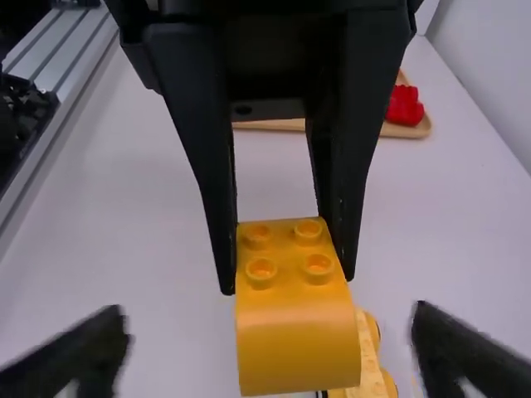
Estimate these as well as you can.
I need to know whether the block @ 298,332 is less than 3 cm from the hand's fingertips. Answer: Yes
